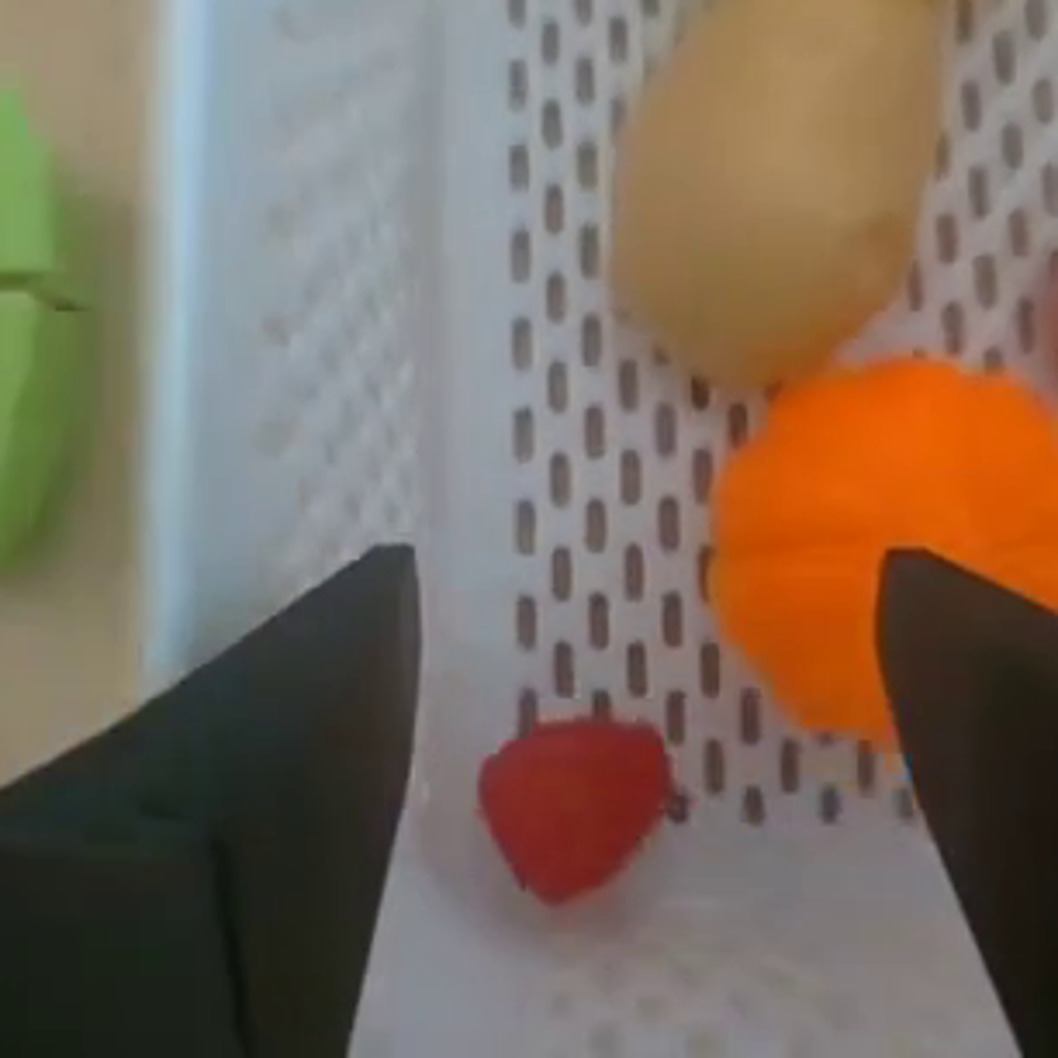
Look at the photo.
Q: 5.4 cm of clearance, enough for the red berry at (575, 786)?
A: Yes.
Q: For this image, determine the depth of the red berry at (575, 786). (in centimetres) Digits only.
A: 16.5
